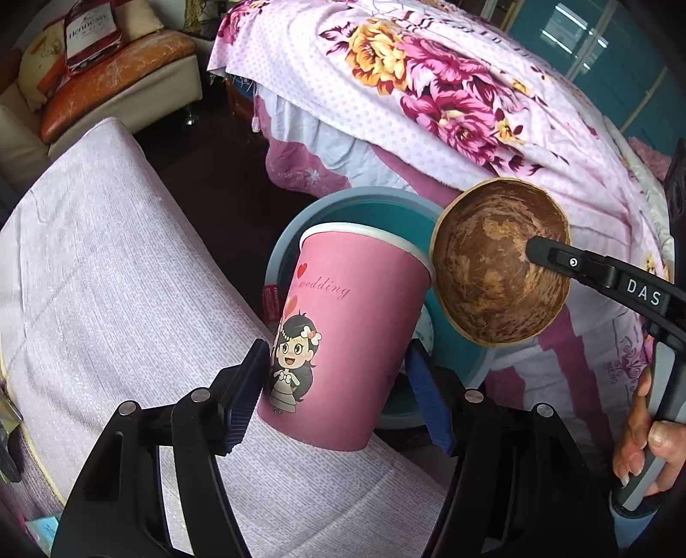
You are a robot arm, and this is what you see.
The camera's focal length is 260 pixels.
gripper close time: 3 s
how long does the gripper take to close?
3 s
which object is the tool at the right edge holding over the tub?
a brown bowl
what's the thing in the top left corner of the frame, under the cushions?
a sofa
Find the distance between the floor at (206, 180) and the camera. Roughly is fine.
about 81 centimetres
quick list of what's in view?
A pink paper cup, a brown bowl, a blue tub, two black grippers, a hand, floral bedding, a sofa and cushions.
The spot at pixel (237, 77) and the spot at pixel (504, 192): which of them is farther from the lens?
the spot at pixel (237, 77)
